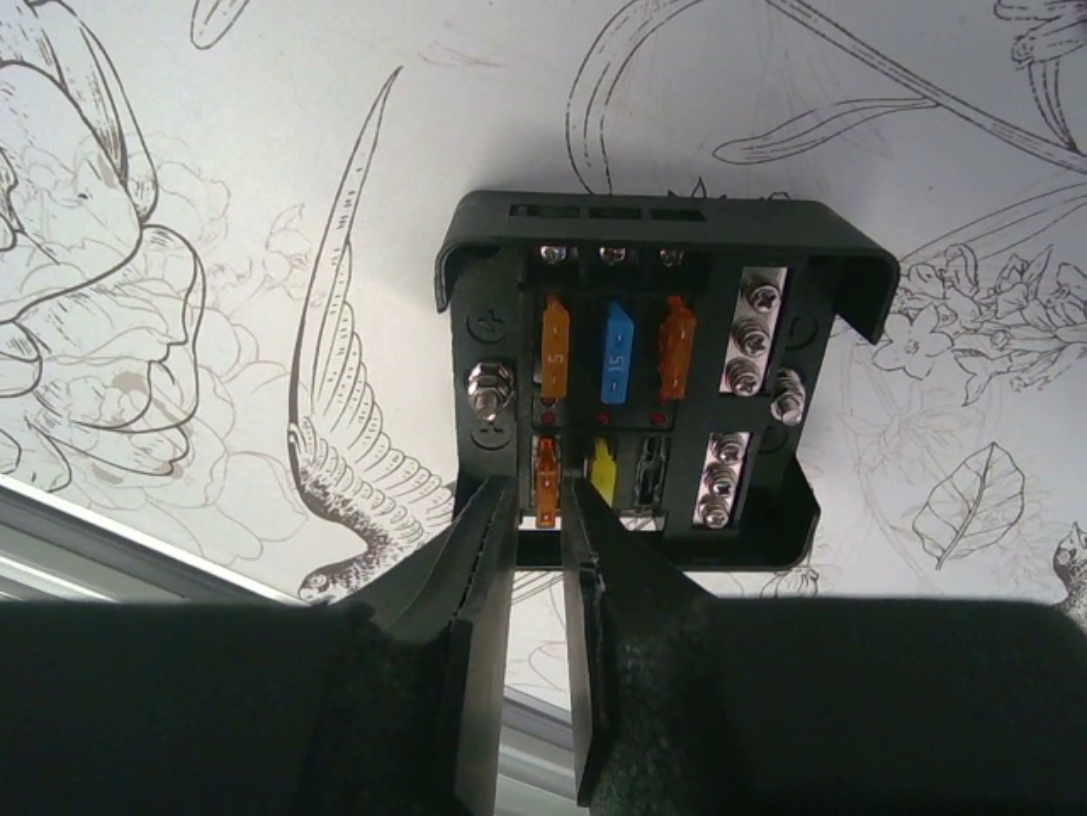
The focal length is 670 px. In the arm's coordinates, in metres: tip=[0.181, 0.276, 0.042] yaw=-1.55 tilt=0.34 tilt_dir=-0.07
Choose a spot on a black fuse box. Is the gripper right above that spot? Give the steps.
Black fuse box: at (639, 339)
Where the gripper would land: (523, 468)
Error right in the image: about 0.025 m
Error up in the image: about 0.033 m
Image right, in the arm's axes = (cos(yaw), sin(yaw)) = (cos(-1.55), sin(-1.55)) = (0.021, -1.000)
Image up, in the arm's axes = (-sin(yaw), cos(yaw)) = (1.000, 0.021)
Move = error right * image right + error up * image up = 0.025 * (0.021, -1.000) + 0.033 * (1.000, 0.021) = (0.034, -0.024) m
Goal = tip + move = (0.181, 0.276) + (0.034, -0.024) = (0.215, 0.252) m
Length of the move = sqrt(0.034^2 + (-0.024)^2) = 0.042 m
Lined up (within 0.02 m)? 0.042 >= 0.02, so no
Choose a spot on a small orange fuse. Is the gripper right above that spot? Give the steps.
Small orange fuse: at (676, 330)
Where the gripper would land: (523, 468)
Error right in the image: about 0.031 m
Error up in the image: about 0.037 m
Image right, in the arm's axes = (cos(yaw), sin(yaw)) = (cos(-1.55), sin(-1.55)) = (0.021, -1.000)
Image up, in the arm's axes = (-sin(yaw), cos(yaw)) = (1.000, 0.021)
Move = error right * image right + error up * image up = 0.031 * (0.021, -1.000) + 0.037 * (1.000, 0.021) = (0.038, -0.030) m
Goal = tip + move = (0.181, 0.276) + (0.038, -0.030) = (0.219, 0.246) m
Length of the move = sqrt(0.038^2 + (-0.030)^2) = 0.048 m
Lined up (within 0.02 m)? 0.048 >= 0.02, so no
